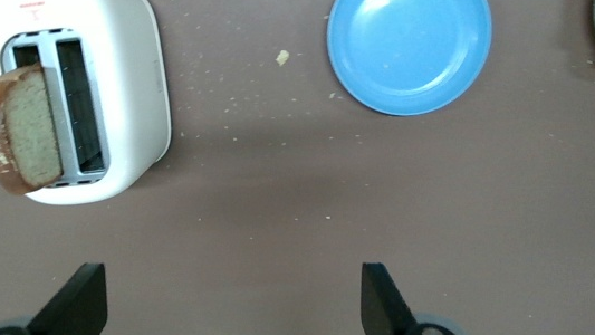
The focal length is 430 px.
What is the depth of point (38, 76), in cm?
40.1
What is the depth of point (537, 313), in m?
0.609
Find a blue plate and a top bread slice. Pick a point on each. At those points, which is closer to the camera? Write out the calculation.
Blue plate: at (409, 20), depth ≈ 53.7 cm
Top bread slice: at (15, 106), depth ≈ 35.4 cm
Depths: 35.4 < 53.7
Closer: top bread slice
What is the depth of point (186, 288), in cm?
61.3
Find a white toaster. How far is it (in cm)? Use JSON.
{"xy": [88, 28], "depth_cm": 39.4}
